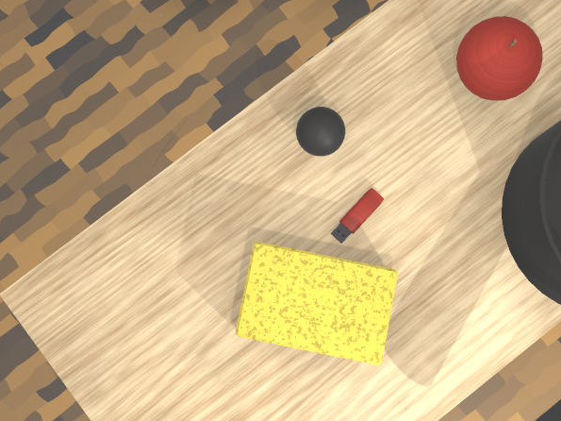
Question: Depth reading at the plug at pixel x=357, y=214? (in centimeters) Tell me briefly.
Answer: 58.8cm.

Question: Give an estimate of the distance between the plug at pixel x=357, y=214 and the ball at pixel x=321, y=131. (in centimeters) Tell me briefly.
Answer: I get 7.6cm.

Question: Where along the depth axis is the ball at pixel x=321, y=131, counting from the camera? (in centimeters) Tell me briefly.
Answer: The ball at pixel x=321, y=131 sits about 56.4cm away.

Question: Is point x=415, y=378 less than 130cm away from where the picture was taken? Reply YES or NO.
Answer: YES.

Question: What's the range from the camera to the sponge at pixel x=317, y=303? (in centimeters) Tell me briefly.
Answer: 54.9cm.

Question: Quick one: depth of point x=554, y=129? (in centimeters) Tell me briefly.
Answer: Depth: 52.6cm.

